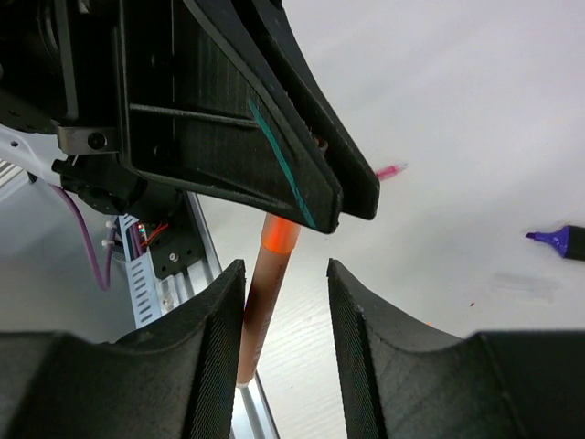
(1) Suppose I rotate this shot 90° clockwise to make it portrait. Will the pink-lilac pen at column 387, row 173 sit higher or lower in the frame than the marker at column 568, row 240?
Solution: higher
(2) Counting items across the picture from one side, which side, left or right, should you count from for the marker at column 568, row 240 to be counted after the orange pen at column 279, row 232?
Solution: left
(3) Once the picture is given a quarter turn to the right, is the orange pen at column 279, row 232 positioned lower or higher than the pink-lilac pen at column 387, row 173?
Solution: higher
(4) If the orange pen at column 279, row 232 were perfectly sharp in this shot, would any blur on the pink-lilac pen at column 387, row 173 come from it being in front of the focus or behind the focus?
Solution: behind the focus
